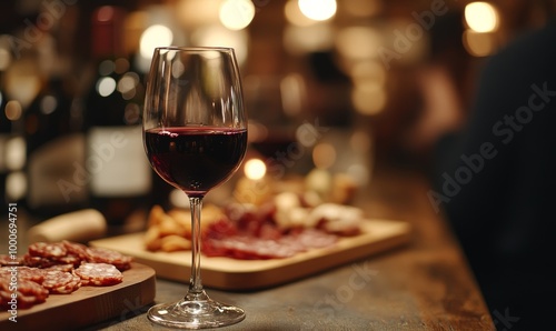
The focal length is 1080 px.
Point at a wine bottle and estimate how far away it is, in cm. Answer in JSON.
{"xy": [113, 126], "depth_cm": 137.6}
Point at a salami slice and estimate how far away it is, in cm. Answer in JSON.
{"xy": [98, 274], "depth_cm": 97.5}
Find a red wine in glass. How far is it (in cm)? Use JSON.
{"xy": [196, 156], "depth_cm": 97.4}
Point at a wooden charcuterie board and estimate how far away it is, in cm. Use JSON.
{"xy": [265, 269], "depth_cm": 109.3}
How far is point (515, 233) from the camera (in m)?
1.58
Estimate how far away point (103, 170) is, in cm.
131.3
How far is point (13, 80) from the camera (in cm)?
148.4
